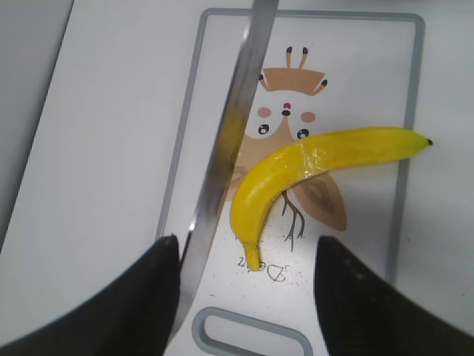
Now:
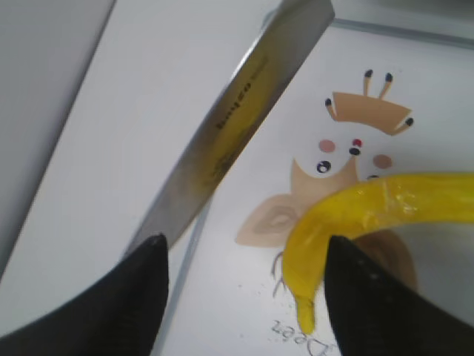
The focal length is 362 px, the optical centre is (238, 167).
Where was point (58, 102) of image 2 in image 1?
[28, 108]
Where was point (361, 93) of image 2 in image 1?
[285, 66]
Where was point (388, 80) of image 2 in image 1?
[305, 53]
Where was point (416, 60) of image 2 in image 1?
[324, 34]
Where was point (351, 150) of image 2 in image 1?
[283, 113]
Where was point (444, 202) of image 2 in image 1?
[352, 139]
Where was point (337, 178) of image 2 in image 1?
[275, 136]
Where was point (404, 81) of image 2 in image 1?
[317, 52]
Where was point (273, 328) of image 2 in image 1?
[239, 263]
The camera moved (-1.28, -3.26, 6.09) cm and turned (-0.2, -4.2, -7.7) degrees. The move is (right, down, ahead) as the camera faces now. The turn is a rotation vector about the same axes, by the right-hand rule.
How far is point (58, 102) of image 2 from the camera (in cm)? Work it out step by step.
Match in image 1: (28, 108)
Lens distortion: small
Corrected for the turn = (28, 108) rotated by (0.2, 4.2, 7.7) degrees = (71, 84)
Parallax in y = 84 − 102 = -18 px
Pixels from centre = 84 − 167 = -83 px
Depth = (focal length × move down − pixels from centre × move ahead) / parallax = (362 × (-3.26) − (-83) × 6.09) / (-18) = (-1180.12 − (-505.47)) / (-18) = -674.65 / (-18) = 37.5 cm
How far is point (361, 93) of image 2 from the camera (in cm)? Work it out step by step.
Match in image 1: (285, 66)
Lens distortion: small
Corrected for the turn = (285, 66) rotated by (0.2, 4.2, 7.7) degrees = (326, 72)
Parallax in x = 326 − 361 = -35 px
Pixels from centre = 326 − 238 = 88 px
Depth = (focal length × move right − pixels from centre × move ahead) / parallax = (362 × (-1.28) − 88 × 6.09) / (-35) = (-463.36 − 535.92) / (-35) = -999.28 / (-35) = 28.6 cm
